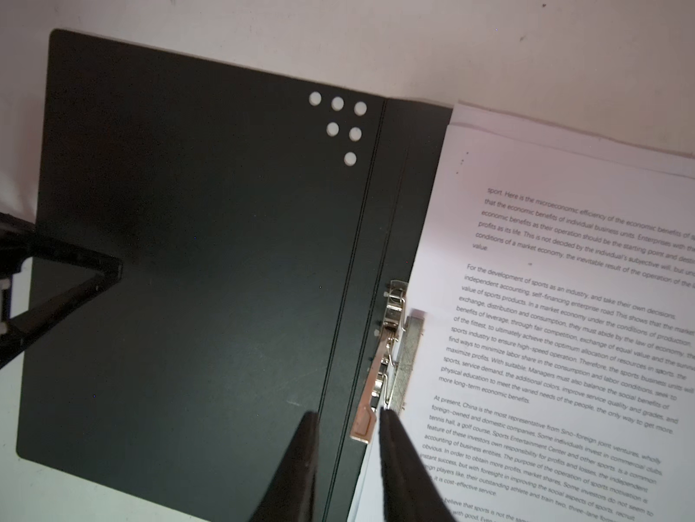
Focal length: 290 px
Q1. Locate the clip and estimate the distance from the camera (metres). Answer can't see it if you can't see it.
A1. (388, 343), 0.19 m

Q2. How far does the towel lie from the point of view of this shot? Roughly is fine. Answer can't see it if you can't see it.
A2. can't see it

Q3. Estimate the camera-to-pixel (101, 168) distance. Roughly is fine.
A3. Approx. 0.21 m.

